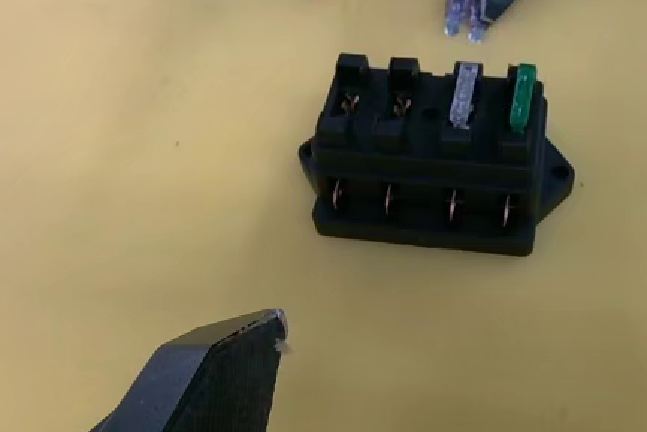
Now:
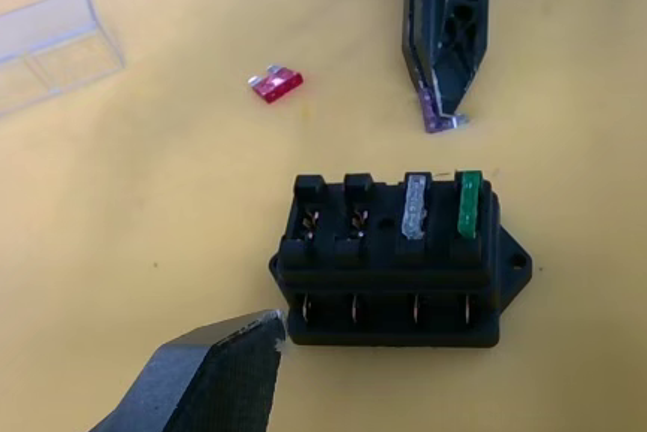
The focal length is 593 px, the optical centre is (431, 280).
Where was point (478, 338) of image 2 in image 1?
[513, 245]
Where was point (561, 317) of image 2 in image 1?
[599, 233]
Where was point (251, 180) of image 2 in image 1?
[284, 68]
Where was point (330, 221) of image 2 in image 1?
[371, 106]
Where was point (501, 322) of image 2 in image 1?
[537, 232]
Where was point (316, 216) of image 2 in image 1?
[355, 99]
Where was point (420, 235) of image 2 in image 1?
[467, 126]
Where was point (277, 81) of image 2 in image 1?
out of view
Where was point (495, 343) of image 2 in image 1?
[529, 252]
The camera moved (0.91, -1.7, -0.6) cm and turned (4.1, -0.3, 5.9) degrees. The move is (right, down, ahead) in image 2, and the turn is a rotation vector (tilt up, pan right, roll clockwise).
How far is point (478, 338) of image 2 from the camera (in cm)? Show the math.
In image 1: (513, 245)
Lens distortion: small
Corrected for the turn = (513, 245) rotated by (-4.1, 0.3, -5.9) degrees = (514, 279)
Parallax in y = 279 - 338 = -59 px
Pixels from centre = 279 - 280 = -1 px
Depth = (focal length * move down - pixels from centre * move ahead) / parallax = (593 * (-1.7) - (-1) * (-0.6)) / (-59) = (-1008.1 - 0.6) / (-59) = -1008.7 / (-59) = 17.1 cm
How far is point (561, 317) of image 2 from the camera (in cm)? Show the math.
In image 1: (599, 233)
Lens distortion: small
Corrected for the turn = (599, 233) rotated by (-4.1, 0.3, -5.9) degrees = (598, 258)
Parallax in y = 258 - 317 = -59 px
Pixels from centre = 258 - 280 = -22 px
Depth = (focal length * move down - pixels from centre * move ahead) / parallax = (593 * (-1.7) - (-22) * (-0.6)) / (-59) = (-1008.1 - 13.2) / (-59) = -1021.3 / (-59) = 17.3 cm
